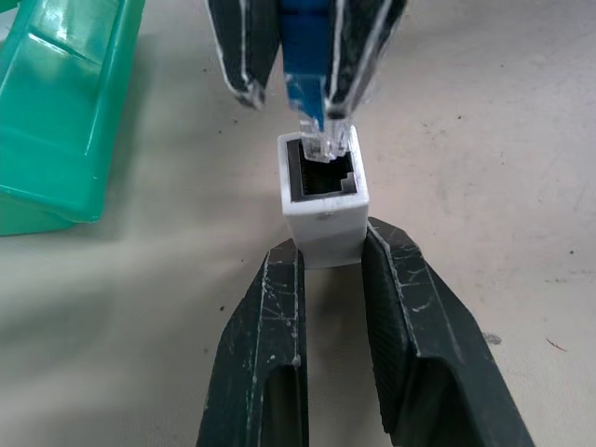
Q1. The spot at pixel (305,51) is how far from the camera? Report lengths in cm.
A1. 6.2 cm.

Q2. The white coupler at (324,198) is how far from the camera? Report lengths in cm.
A2. 7.7 cm.

Q3. Estimate how far from the lens the spot at pixel (153,213) is. Report lengths in cm.
A3. 11.2 cm.

Q4. So how far away from us is the spot at pixel (295,83) in this picture? Report lengths in cm.
A4. 6.5 cm.

Q5. What depth does the camera see the spot at pixel (52,347) at? Report lengths in cm.
A5. 10.0 cm.

